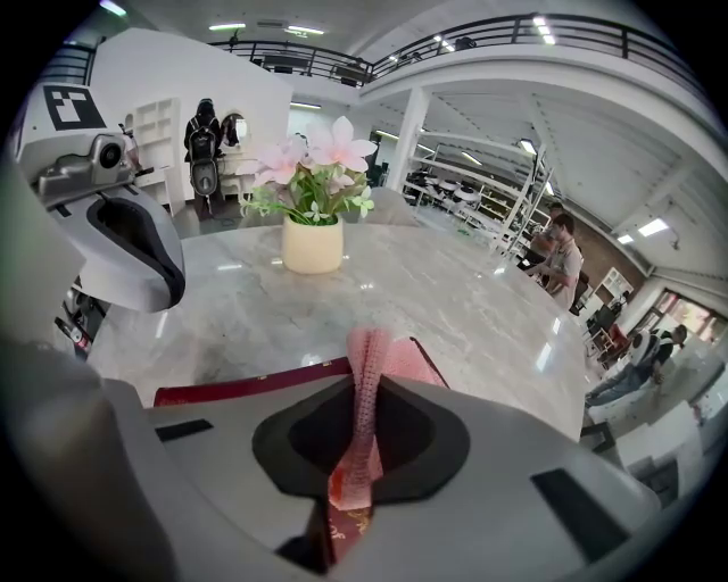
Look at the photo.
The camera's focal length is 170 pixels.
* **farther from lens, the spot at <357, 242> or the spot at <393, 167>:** The spot at <393, 167>
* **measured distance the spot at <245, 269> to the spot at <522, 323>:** 0.549 m
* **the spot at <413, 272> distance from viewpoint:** 0.339 m
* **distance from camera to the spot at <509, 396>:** 0.168 m
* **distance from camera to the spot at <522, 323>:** 0.298 m
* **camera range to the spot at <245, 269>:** 0.236 m
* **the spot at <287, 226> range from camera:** 0.228 m
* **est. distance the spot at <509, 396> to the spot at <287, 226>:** 0.390 m
